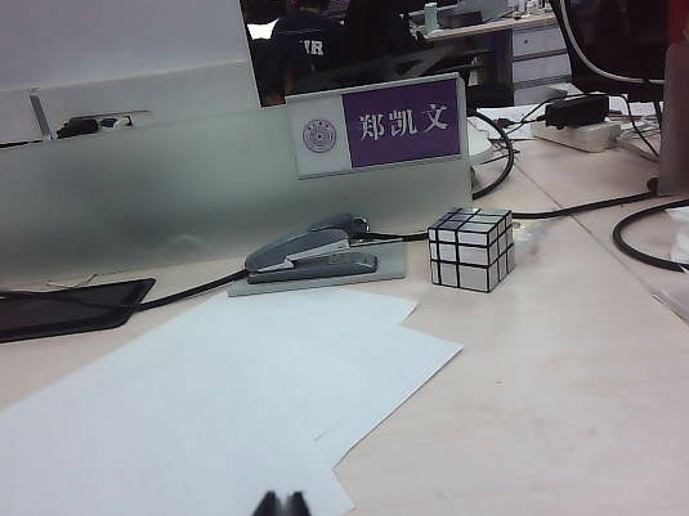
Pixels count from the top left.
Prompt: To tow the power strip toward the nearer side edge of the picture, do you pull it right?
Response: yes

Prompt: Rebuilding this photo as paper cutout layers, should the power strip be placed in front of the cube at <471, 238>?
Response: no

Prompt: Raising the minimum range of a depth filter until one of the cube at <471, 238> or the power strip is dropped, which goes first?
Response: the cube

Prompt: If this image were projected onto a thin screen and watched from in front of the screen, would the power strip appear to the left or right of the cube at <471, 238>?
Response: right

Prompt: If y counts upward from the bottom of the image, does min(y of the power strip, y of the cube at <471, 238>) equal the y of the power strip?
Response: no

